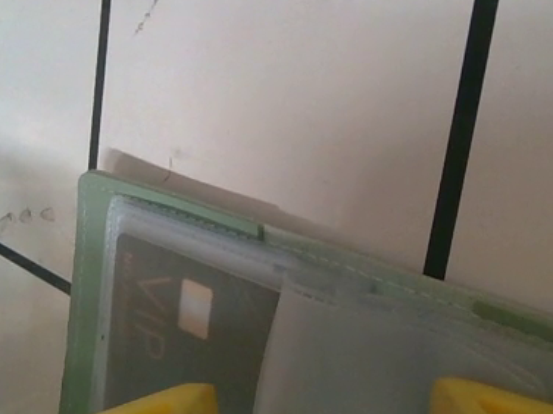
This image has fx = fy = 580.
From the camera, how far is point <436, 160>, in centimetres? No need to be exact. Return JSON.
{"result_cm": 9}
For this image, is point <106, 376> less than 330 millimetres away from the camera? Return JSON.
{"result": true}
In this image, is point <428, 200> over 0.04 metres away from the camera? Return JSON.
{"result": true}
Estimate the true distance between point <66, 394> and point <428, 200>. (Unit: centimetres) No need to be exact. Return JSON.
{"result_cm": 12}
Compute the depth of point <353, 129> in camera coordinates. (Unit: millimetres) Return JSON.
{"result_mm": 104}
